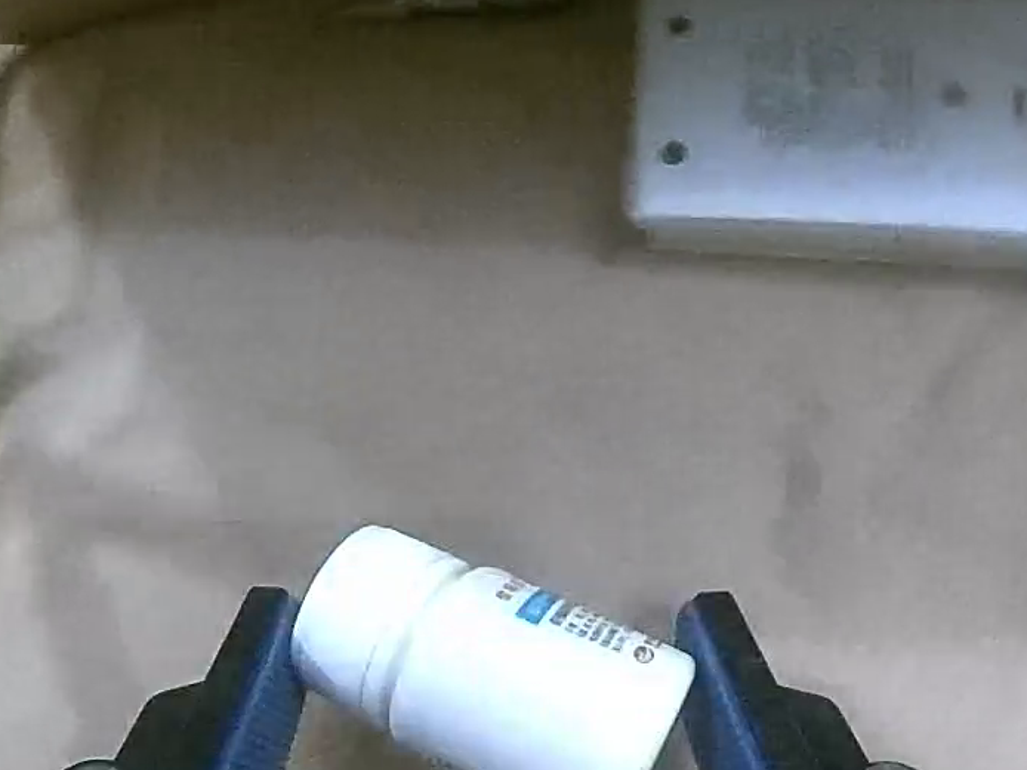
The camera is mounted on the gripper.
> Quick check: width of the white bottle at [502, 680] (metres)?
0.024 metres
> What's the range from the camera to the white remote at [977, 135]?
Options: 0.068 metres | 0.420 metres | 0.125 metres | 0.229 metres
0.125 metres
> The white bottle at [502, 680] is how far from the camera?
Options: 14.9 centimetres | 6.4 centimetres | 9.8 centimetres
9.8 centimetres
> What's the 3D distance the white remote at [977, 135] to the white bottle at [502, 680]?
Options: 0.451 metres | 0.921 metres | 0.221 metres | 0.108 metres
0.108 metres
